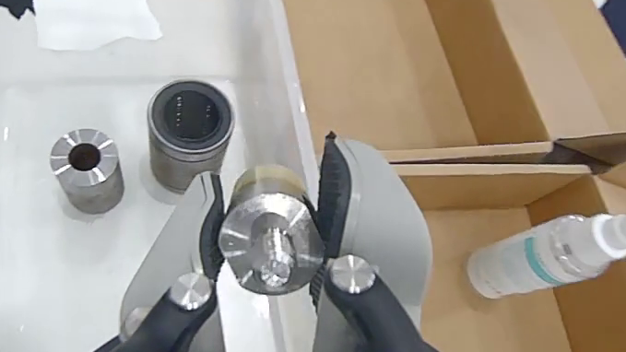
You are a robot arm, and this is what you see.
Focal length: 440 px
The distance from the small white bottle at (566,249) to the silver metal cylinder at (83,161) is 297 mm.
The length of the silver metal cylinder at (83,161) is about 56 mm.
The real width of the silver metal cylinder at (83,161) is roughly 36 mm.
